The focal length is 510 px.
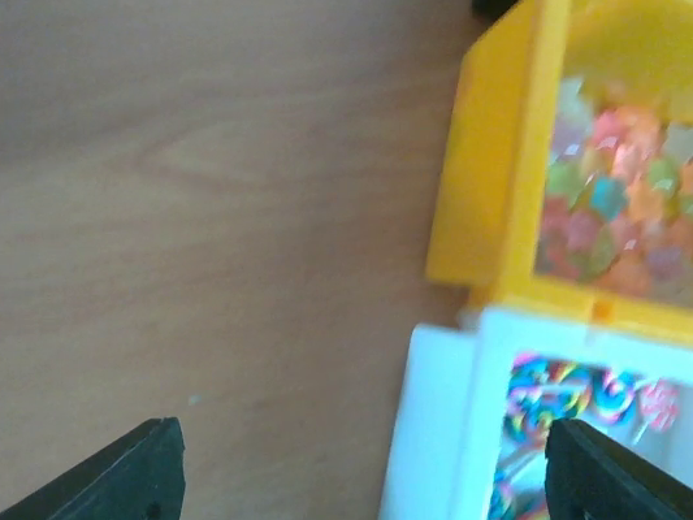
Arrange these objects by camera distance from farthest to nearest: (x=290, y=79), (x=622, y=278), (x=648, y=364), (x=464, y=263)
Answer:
(x=622, y=278)
(x=290, y=79)
(x=464, y=263)
(x=648, y=364)

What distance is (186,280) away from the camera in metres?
0.19

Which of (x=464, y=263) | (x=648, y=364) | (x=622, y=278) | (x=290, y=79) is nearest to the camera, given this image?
(x=648, y=364)

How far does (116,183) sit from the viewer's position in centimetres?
18.8

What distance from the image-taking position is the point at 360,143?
0.21 metres

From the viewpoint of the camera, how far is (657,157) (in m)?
0.24

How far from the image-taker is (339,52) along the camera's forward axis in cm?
21.1

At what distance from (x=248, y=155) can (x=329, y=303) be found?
66 mm

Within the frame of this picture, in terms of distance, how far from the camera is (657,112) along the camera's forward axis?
23.3cm

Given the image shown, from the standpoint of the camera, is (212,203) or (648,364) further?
(212,203)

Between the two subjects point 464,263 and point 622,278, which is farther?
point 622,278

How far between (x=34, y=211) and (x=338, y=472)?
0.15 metres

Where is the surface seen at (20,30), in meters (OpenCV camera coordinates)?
(-0.115, -0.081, 0.182)

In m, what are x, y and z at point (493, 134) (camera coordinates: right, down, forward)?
(0.052, -0.044, 0.177)

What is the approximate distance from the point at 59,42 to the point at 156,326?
108 mm

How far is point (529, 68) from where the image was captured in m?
0.15

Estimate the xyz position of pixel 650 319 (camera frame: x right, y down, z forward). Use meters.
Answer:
(0.092, 0.018, 0.149)

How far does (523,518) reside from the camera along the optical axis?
0.21 metres

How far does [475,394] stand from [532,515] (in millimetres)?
111

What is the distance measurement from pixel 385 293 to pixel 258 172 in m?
0.07

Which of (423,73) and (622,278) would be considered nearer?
(423,73)

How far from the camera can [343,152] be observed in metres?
0.21

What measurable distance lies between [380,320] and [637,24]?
0.14 meters
